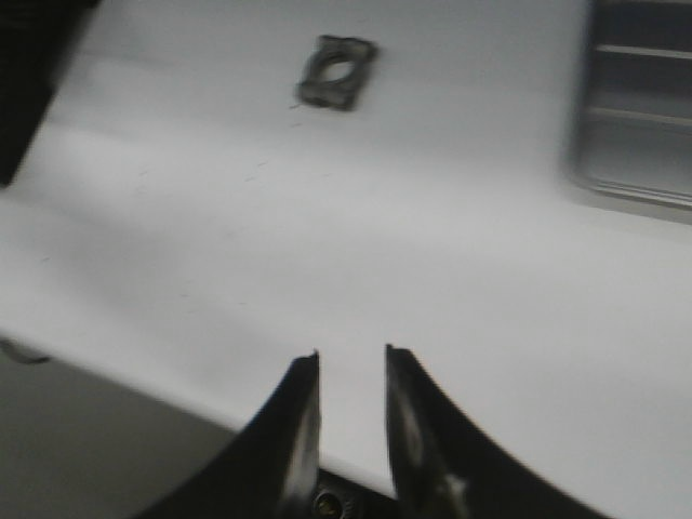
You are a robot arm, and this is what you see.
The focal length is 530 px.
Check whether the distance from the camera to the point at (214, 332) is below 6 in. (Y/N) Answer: N
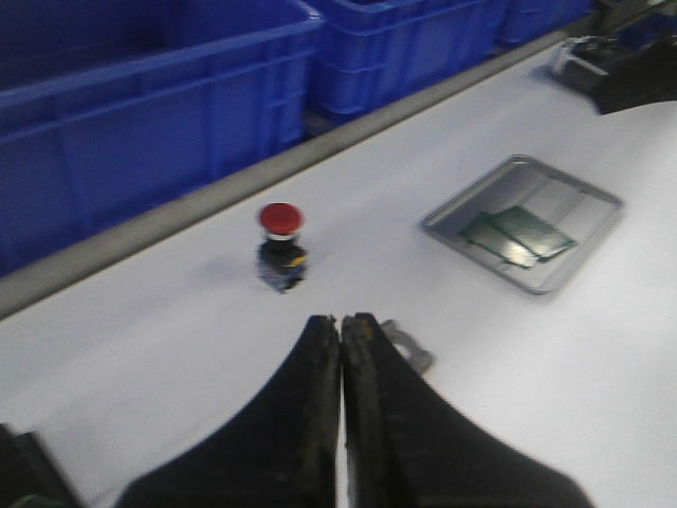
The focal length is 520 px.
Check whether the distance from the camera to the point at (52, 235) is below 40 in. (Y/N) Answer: Y
